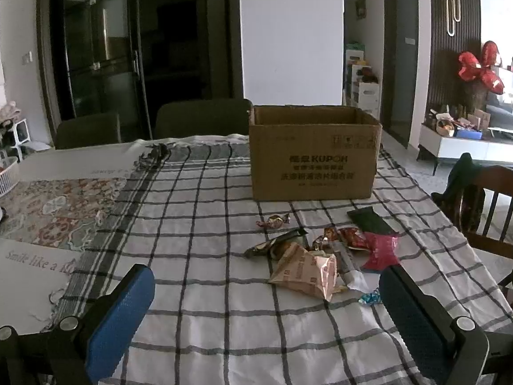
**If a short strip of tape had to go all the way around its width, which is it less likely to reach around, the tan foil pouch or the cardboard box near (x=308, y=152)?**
the cardboard box

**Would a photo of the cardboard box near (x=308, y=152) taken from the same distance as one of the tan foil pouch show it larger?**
yes

